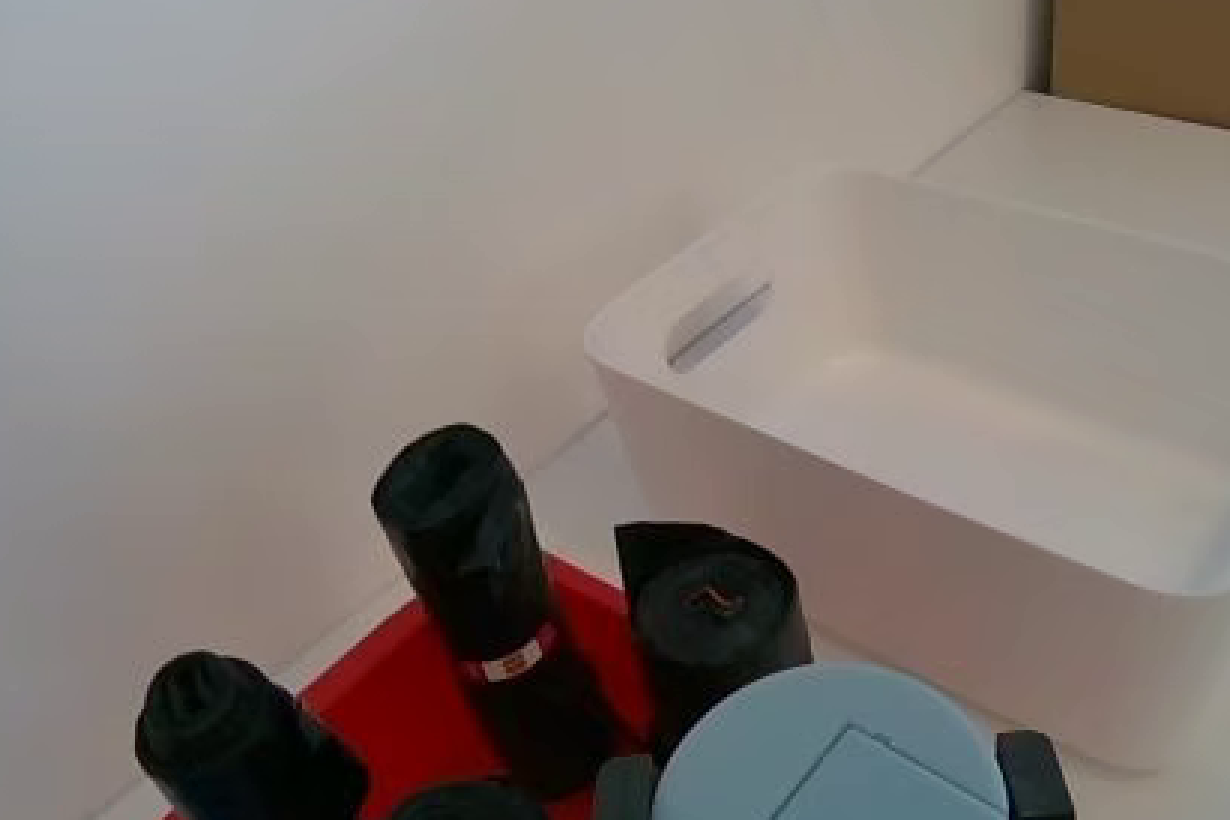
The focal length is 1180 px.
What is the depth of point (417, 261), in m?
0.531
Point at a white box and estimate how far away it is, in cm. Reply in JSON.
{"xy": [1045, 450], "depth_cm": 59.2}
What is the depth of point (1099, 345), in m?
0.567
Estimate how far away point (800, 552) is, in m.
0.484
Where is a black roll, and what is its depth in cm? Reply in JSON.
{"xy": [719, 623], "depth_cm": 31.3}
